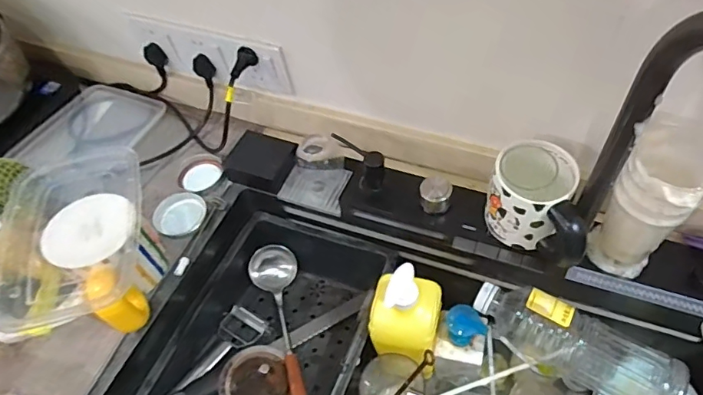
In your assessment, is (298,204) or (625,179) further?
(298,204)

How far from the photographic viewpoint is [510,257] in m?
0.581

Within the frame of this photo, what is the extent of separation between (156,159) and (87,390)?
32.2cm

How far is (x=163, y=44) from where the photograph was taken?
75.3cm

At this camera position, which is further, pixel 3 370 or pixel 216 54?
pixel 216 54

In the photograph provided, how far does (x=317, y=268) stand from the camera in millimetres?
756

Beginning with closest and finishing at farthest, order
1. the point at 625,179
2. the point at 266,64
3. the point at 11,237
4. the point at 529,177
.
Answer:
the point at 625,179, the point at 529,177, the point at 11,237, the point at 266,64

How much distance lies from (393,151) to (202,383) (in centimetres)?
39.5

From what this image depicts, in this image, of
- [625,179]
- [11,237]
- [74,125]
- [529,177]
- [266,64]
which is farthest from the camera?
[74,125]

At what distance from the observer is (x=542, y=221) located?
532 mm

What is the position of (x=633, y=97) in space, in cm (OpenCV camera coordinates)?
(24.8, -8.8, 40.0)

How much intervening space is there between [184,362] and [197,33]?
438mm

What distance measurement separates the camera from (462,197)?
0.624 meters

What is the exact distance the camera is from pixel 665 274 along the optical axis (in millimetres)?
583

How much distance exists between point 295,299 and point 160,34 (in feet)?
1.376

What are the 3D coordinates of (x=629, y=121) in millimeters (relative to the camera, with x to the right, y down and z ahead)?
(253, -69, 412)

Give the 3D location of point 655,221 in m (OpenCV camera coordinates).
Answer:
(0.305, 0.024, 0.450)

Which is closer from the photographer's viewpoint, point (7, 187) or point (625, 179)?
point (625, 179)

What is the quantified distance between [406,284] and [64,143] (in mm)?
549

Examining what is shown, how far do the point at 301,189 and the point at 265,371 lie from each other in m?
0.249

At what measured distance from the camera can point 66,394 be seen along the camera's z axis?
565mm

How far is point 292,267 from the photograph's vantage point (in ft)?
2.511

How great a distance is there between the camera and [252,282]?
761 mm
